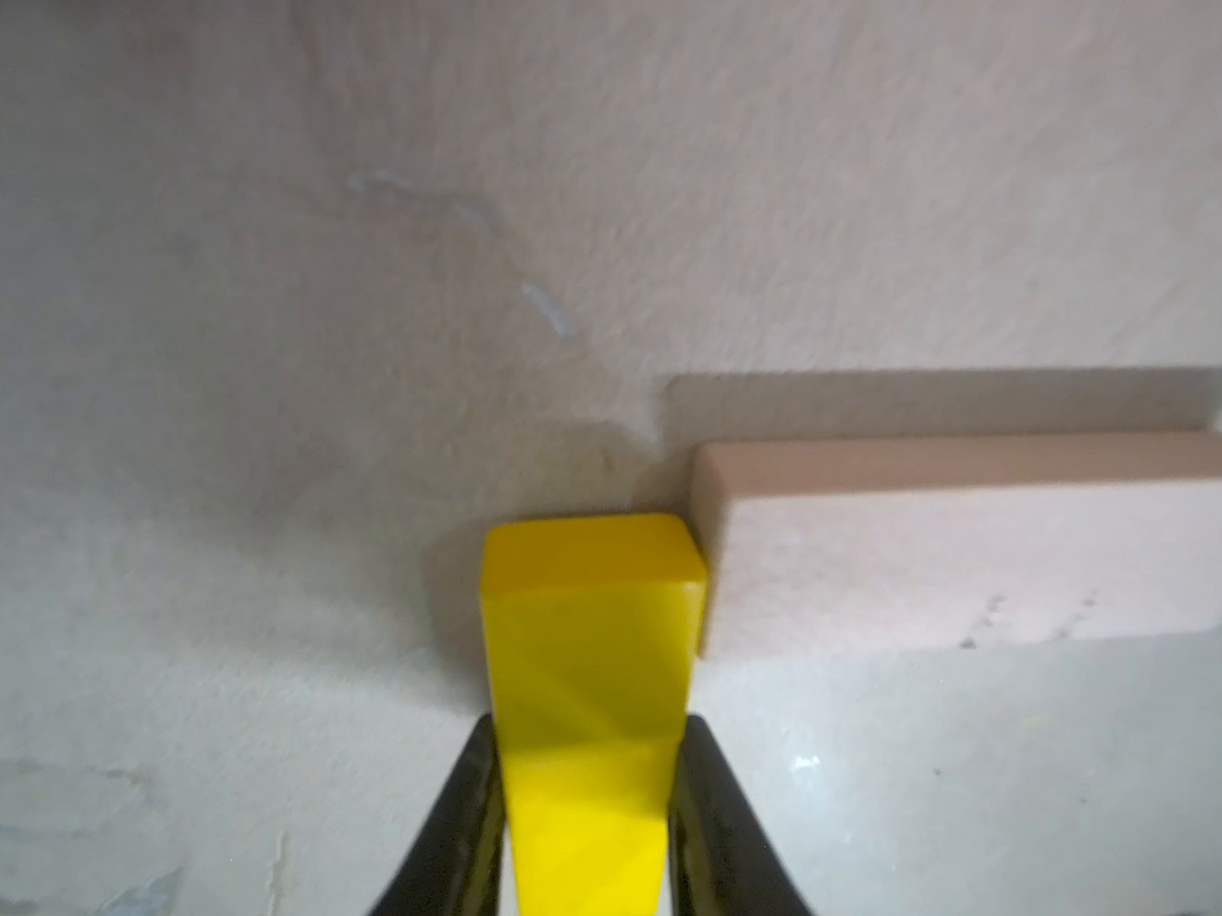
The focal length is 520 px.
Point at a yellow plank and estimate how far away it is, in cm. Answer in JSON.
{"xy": [593, 588], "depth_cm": 6.7}
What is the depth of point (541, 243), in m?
0.063
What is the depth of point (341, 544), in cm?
8.0
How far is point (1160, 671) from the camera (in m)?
0.107
